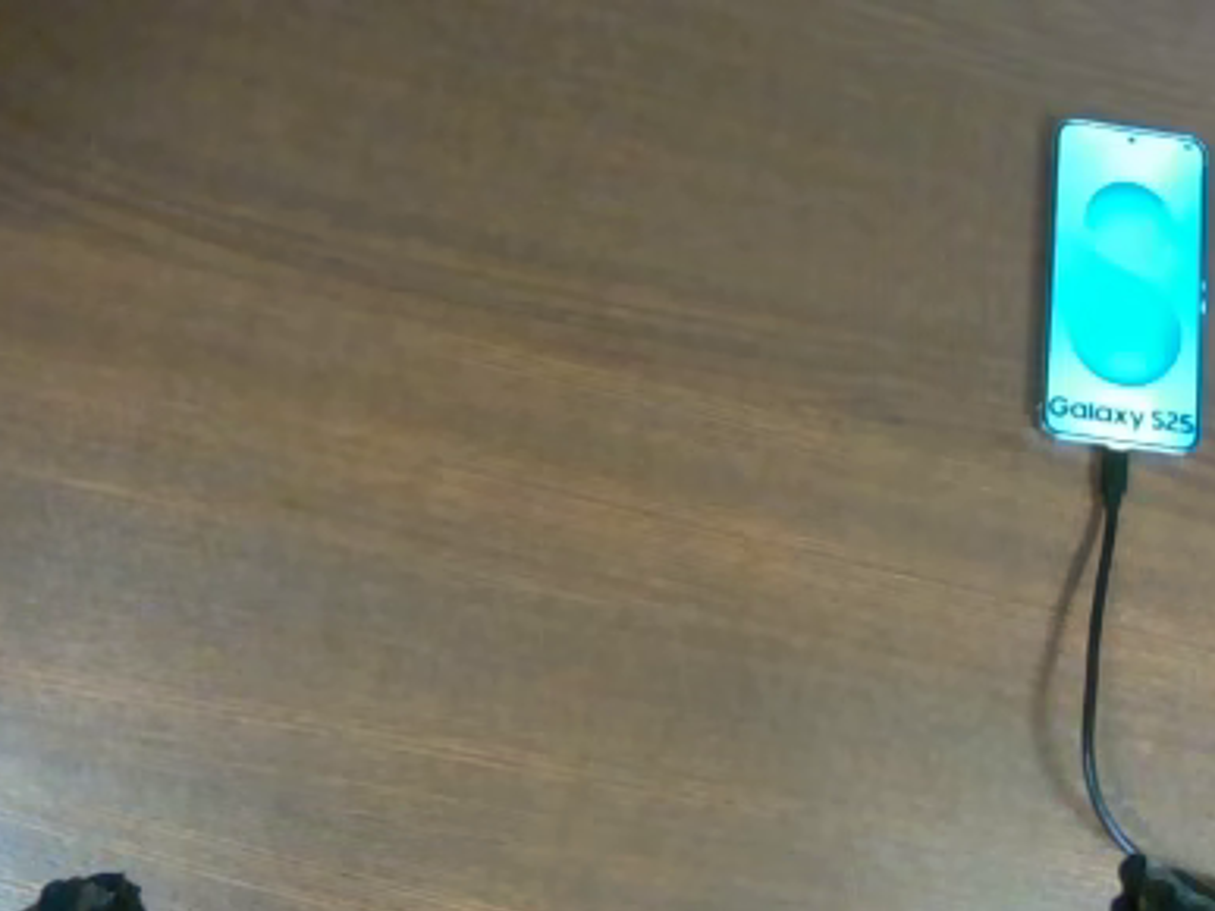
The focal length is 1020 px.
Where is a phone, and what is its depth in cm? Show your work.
Position in the image: (1128, 271)
Edges: (1054, 281), (1204, 290)
Apparent span = sqrt((1204 - 1054)^2 + (290 - 281)^2) = 150 px
True span ≈ 6.8 cm
Distance = focal length * true span / apparent span = 1020 * 6.8 / 150 = 46.2 cm
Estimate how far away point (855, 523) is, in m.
0.42
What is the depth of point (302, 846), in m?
0.38
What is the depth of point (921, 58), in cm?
45.6
